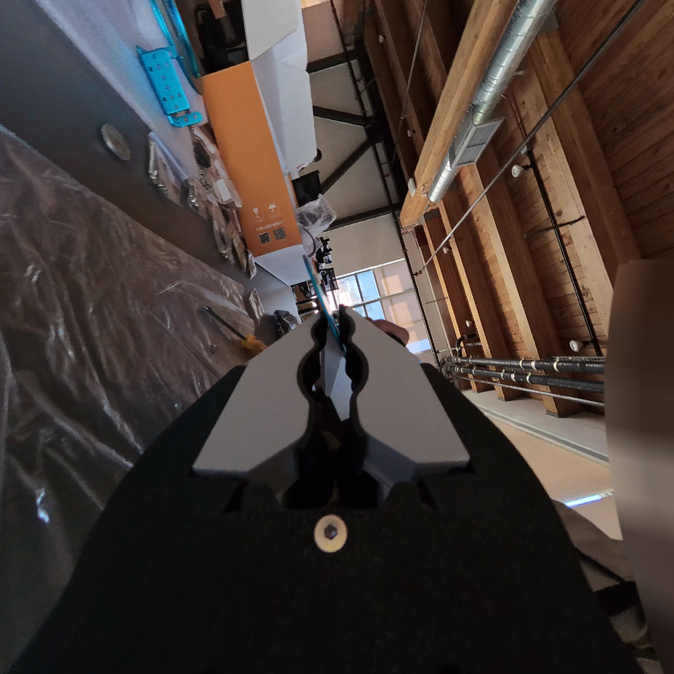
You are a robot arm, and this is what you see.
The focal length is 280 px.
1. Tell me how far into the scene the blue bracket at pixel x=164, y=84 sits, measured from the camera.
25.5 centimetres
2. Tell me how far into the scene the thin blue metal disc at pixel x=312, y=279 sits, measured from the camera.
15.4 centimetres
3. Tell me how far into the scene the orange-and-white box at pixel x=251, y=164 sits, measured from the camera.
43.6 centimetres
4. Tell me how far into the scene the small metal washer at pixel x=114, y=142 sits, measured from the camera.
18.4 centimetres
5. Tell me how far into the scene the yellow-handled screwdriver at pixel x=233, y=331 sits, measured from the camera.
29.1 centimetres
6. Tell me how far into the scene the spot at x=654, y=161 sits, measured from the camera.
211.8 centimetres
